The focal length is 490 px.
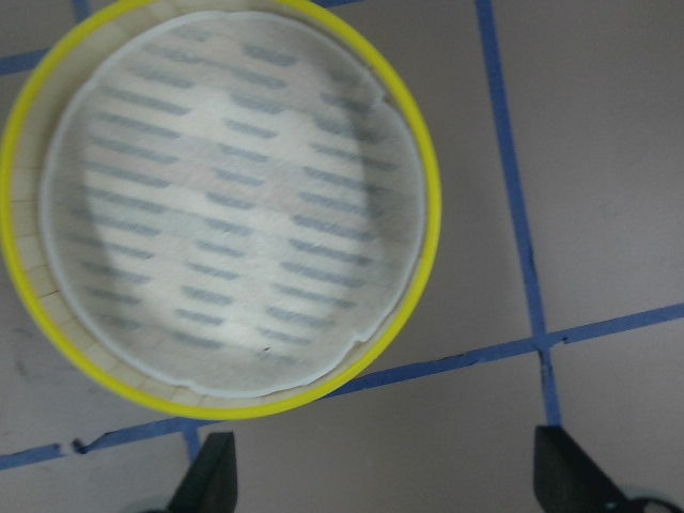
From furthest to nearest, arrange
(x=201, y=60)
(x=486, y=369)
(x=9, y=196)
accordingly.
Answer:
(x=486, y=369) > (x=201, y=60) > (x=9, y=196)

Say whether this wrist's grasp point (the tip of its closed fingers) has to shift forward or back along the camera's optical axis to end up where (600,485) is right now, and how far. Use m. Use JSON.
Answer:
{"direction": "back", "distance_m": 0.049}

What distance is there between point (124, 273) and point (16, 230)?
58 millimetres

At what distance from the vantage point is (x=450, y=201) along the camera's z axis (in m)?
0.316

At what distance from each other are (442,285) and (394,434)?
10.5 centimetres

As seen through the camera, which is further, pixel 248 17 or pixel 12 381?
pixel 12 381

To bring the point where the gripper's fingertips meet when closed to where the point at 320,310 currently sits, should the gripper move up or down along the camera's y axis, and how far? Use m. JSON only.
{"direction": "up", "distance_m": 0.025}

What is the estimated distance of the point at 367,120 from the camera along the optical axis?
0.287 m

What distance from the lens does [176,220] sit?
0.948 feet

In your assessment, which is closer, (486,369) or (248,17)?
(248,17)

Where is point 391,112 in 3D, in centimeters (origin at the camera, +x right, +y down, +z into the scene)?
(2.4, -7.9, 27.7)

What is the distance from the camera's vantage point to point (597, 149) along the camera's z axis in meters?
0.315

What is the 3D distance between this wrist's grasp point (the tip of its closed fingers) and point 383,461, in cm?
19.2

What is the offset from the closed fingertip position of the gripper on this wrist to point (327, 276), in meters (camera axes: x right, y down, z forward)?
(-0.024, -0.046, 0.141)

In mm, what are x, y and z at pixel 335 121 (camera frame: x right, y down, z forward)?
(-8, -77, 289)

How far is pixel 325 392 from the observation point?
0.278 m

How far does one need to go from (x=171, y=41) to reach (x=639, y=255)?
0.316 m

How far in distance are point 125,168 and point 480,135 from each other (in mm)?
214

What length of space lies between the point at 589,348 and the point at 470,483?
122mm

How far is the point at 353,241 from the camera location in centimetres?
29.8

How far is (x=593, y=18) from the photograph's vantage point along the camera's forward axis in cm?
30.5

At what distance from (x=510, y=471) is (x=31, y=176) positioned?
0.347m

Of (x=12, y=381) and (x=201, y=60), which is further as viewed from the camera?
(x=12, y=381)

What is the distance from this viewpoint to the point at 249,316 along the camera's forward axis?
300mm

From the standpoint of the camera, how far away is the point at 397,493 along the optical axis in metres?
0.336

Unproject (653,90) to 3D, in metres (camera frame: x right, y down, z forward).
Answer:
(0.193, -0.103, 0.312)

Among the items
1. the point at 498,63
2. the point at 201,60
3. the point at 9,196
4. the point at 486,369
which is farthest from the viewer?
the point at 486,369
